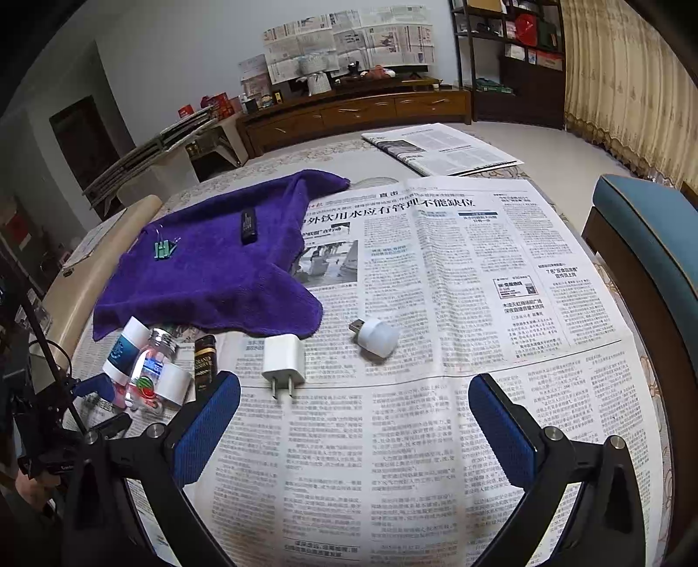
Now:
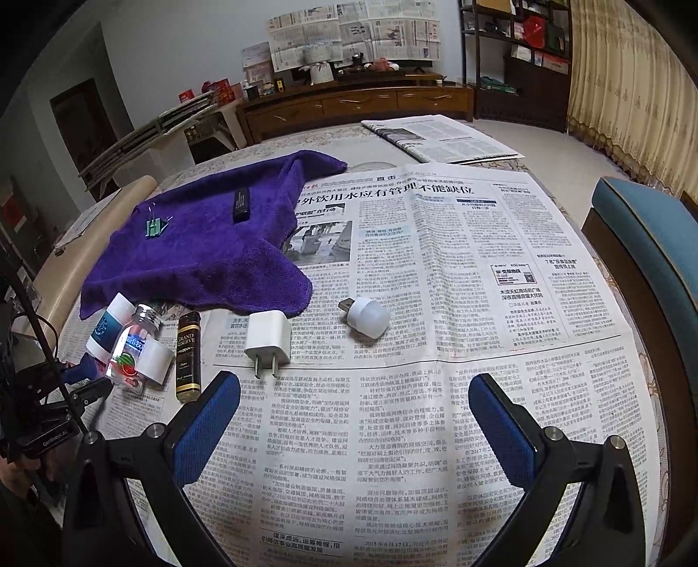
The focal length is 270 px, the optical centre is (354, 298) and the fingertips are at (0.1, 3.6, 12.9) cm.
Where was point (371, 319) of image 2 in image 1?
[380, 339]
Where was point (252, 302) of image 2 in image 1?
[265, 324]
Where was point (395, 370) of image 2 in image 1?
[404, 386]
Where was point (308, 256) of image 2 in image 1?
[317, 278]
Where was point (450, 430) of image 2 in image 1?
[457, 440]
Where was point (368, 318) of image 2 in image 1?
[378, 339]
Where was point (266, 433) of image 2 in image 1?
[286, 449]
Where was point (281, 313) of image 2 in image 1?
[294, 337]
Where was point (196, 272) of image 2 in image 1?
[210, 297]
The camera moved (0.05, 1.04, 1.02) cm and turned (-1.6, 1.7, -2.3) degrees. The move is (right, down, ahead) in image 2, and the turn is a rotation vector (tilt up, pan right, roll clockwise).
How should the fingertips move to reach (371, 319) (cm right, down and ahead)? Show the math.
Same point in image 1: (380, 339)
Lens distortion: too large to triangulate
Depth by eye ≈ 17.5 cm
Right of the camera = (x - centre x) · depth / focal length = (371 - 354) · 17.5 / 270 = 1.1 cm
Down from the camera = (y - centre y) · depth / focal length = (319 - 298) · 17.5 / 270 = 1.4 cm
Offset = (right, down, depth) - fingertips = (1.1, 1.4, 17.5) - (0.1, 3.6, 12.9) = (1.0, -2.2, 4.6) cm
Would closing now pinch that exact spot? no
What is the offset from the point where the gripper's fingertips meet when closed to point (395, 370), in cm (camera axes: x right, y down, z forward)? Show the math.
Same point in image 1: (404, 386)
Lens distortion: small
Without the rotation = (404, 386) rotated by (1.6, -1.7, 2.3) degrees = (392, 379)
Parallax in y = 379 - 370 = 9 px, too small to triangulate
Depth by eye ≈ 16.7 cm
Right of the camera ≈ 2.6 cm
Down from the camera ≈ 4.6 cm
Offset = (right, down, depth) - fingertips = (2.6, 4.6, 16.7) - (0.1, 3.6, 12.9) = (2.5, 1.0, 3.8) cm
Would closing now pinch that exact spot? no
